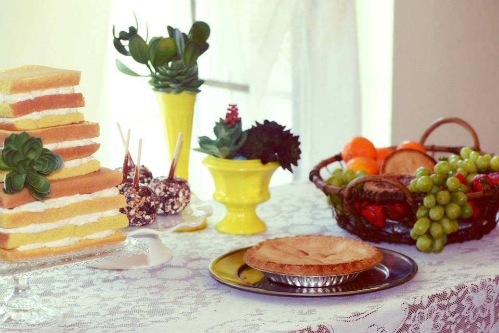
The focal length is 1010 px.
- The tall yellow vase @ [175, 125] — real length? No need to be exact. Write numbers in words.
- twenty-six centimetres
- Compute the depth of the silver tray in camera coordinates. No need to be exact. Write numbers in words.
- one hundred sixty centimetres
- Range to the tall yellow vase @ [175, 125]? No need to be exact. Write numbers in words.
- one hundred ninety-four centimetres
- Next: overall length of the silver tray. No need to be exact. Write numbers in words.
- thirty-three centimetres
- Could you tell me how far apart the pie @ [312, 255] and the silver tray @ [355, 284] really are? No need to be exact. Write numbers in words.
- ten centimetres
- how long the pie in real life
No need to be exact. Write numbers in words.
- twenty-three centimetres
